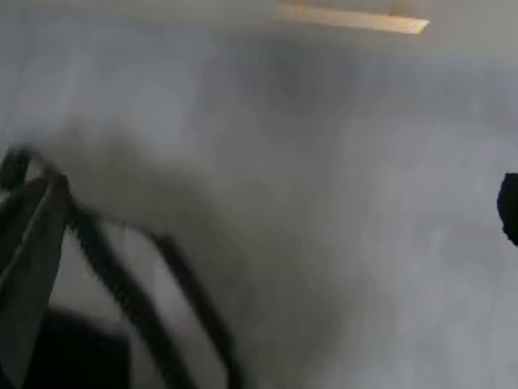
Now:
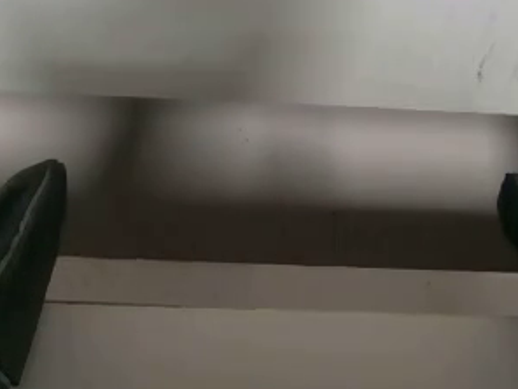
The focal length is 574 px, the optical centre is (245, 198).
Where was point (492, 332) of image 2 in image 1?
out of view
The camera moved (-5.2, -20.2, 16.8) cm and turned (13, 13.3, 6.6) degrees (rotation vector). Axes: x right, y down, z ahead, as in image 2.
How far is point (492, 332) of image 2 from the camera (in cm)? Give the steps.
In image 1: out of view, so can't triangulate
Depth by eye ~ 12.1 cm
